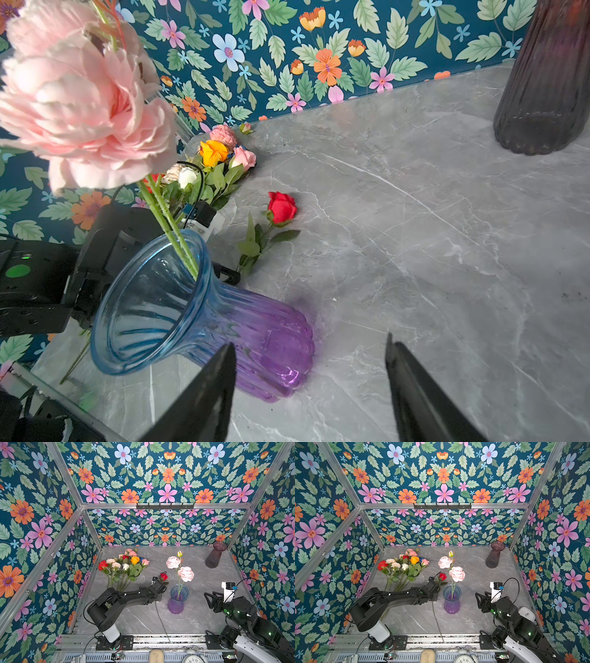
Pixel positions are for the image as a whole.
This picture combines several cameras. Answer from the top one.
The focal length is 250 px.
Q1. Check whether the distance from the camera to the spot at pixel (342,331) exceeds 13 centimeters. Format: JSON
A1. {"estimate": true}

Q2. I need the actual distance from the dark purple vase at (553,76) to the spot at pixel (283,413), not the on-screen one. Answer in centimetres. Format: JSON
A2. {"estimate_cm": 48.9}

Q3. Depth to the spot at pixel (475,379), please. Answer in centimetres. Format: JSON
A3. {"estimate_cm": 24.3}

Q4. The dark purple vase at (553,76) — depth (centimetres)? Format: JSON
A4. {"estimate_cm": 26.2}

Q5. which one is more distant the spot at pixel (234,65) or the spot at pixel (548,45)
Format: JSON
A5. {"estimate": "spot at pixel (234,65)"}

